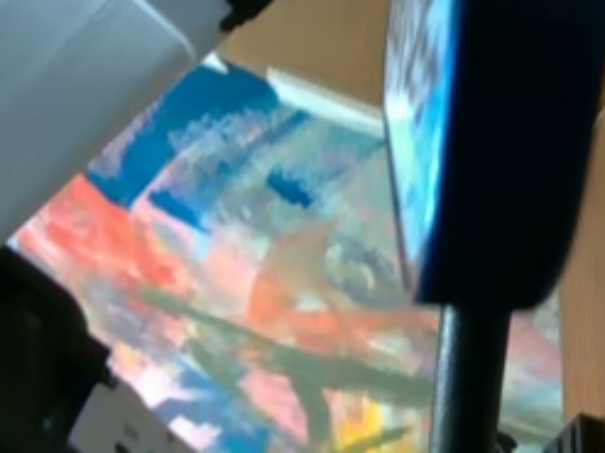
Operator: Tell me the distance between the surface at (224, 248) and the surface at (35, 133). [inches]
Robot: 33.0
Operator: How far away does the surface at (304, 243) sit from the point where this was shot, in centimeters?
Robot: 104.5
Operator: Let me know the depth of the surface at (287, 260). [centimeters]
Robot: 107.4
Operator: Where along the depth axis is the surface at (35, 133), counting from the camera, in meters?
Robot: 0.248
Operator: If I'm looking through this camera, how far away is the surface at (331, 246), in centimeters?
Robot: 103.3
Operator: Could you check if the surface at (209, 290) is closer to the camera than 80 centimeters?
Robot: no
